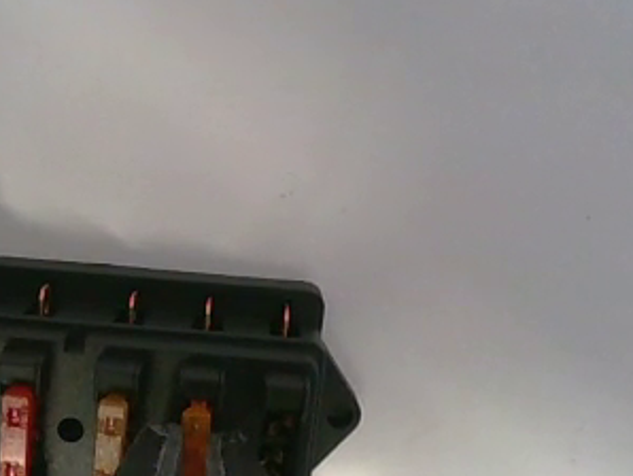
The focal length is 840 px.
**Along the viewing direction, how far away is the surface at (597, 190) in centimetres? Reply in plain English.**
The surface at (597, 190) has a depth from the camera of 17.8 cm.

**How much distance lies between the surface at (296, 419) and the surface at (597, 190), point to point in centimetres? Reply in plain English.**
The distance from the surface at (296, 419) to the surface at (597, 190) is 7.8 cm.

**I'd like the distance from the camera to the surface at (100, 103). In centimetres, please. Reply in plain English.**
From the viewpoint of this photo, the surface at (100, 103) is 16.5 cm away.

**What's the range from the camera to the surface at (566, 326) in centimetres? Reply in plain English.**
The surface at (566, 326) sits 18.2 cm from the camera.

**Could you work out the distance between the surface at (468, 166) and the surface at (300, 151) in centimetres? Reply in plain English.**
Between the surface at (468, 166) and the surface at (300, 151), the distance is 3.4 cm.

